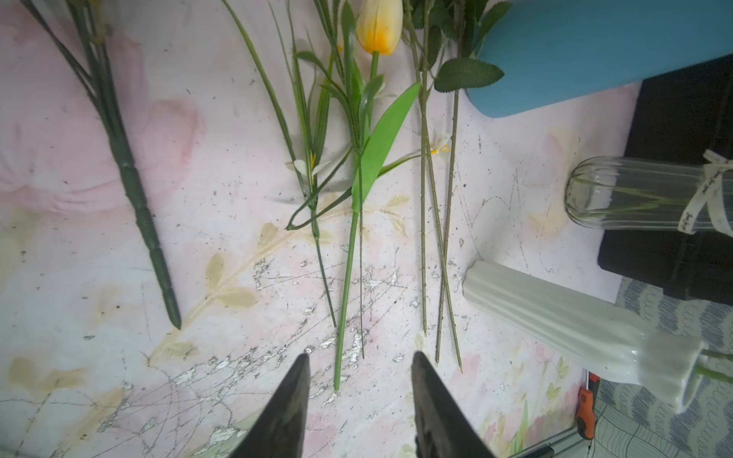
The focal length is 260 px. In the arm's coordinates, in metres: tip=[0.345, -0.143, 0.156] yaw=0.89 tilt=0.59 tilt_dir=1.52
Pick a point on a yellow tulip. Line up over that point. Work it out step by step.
Yellow tulip: at (380, 15)
Going straight down, the gripper lands at: (283, 265)
Offset right in the image ~ 0.065 m
Offset up in the image ~ 0.176 m
Image right, in the arm's axes = (cos(yaw), sin(yaw)) = (cos(0.89), sin(0.89)) = (0.629, 0.777)
Image up, in the arm's axes = (-sin(yaw), cos(yaw)) = (-0.777, 0.629)
Move = offset right * image right + offset up * image up = 0.065 * (0.629, 0.777) + 0.176 * (-0.777, 0.629) = (-0.096, 0.161) m
New position = tip + move = (0.345, -0.143) + (-0.096, 0.161) = (0.249, 0.018) m
Length of the move = sqrt((-0.096)**2 + 0.161**2) = 0.187 m
Lined up before moving (within 0.02 m)? 0.187 >= 0.02, so no
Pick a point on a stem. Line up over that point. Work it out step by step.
Stem: at (355, 215)
Going straight down, the gripper lands at: (283, 265)
Offset right in the image ~ 0.059 m
Offset up in the image ~ 0.039 m
Image right, in the arm's axes = (cos(yaw), sin(yaw)) = (cos(0.89), sin(0.89)) = (0.629, 0.777)
Image up, in the arm's axes = (-sin(yaw), cos(yaw)) = (-0.777, 0.629)
Move = offset right * image right + offset up * image up = 0.059 * (0.629, 0.777) + 0.039 * (-0.777, 0.629) = (0.007, 0.070) m
New position = tip + move = (0.345, -0.143) + (0.007, 0.070) = (0.352, -0.073) m
Length of the move = sqrt(0.007**2 + 0.070**2) = 0.070 m
Lined up before moving (within 0.02 m)? 0.070 >= 0.02, so no
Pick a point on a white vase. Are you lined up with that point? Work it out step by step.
White vase: at (594, 331)
Going straight down, the gripper lands at: (283, 265)
Offset right in the image ~ 0.216 m
Offset up in the image ~ -0.048 m
Image right, in the arm's axes = (cos(yaw), sin(yaw)) = (cos(0.89), sin(0.89)) = (0.629, 0.777)
Image up, in the arm's axes = (-sin(yaw), cos(yaw)) = (-0.777, 0.629)
Move = offset right * image right + offset up * image up = 0.216 * (0.629, 0.777) + (-0.048) * (-0.777, 0.629) = (0.173, 0.138) m
New position = tip + move = (0.345, -0.143) + (0.173, 0.138) = (0.518, -0.005) m
Length of the move = sqrt(0.173**2 + 0.138**2) = 0.221 m
Lined up (within 0.02 m)? 0.221 >= 0.02, so no
